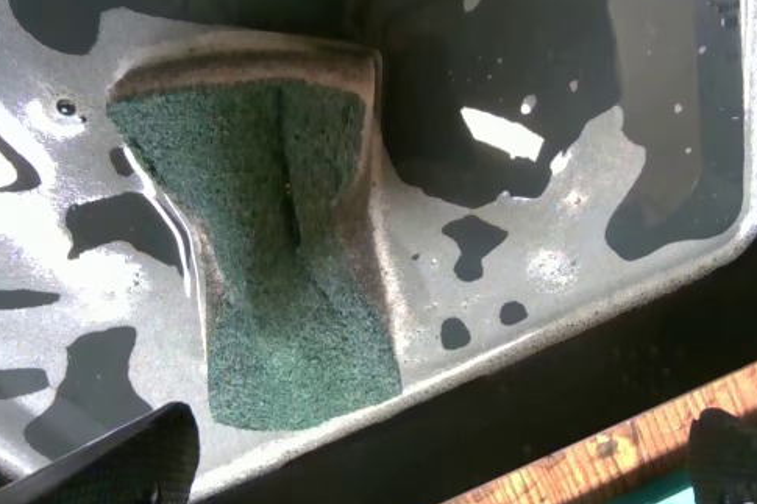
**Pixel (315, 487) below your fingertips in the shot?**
Yes.

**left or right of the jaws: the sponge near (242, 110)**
Relative to the end effector, the sponge near (242, 110) falls on the left.

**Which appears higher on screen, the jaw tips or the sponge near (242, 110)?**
In the photo, the sponge near (242, 110) appears higher than the jaw tips.

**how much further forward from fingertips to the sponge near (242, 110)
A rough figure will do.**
Depth-wise, along the approach, the sponge near (242, 110) lies in front of the fingers by 1 in.

